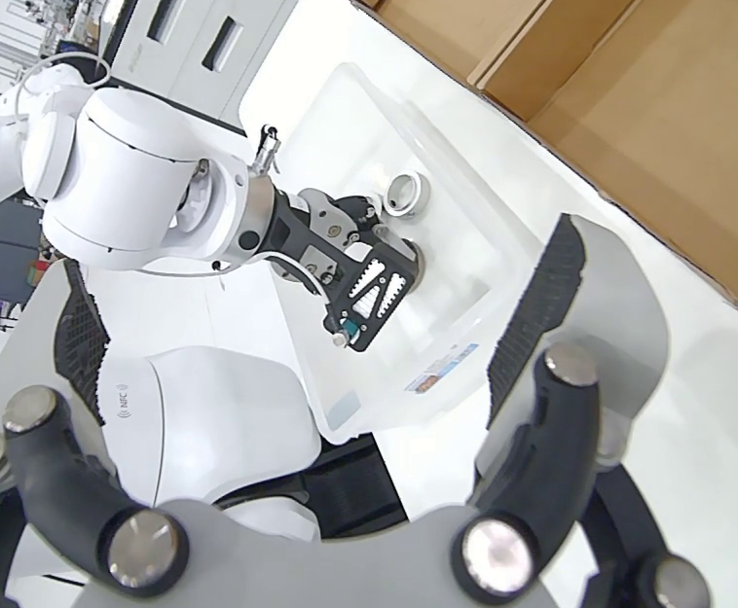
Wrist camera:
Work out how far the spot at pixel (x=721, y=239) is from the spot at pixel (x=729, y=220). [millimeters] About 12mm.
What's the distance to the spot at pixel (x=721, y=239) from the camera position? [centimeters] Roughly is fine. About 28cm.
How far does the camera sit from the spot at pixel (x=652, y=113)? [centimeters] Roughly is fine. About 31cm.
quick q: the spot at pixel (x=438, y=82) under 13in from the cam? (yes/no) No.
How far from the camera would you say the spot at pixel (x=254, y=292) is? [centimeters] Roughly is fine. About 223cm.
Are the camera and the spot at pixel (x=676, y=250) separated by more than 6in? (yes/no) Yes.
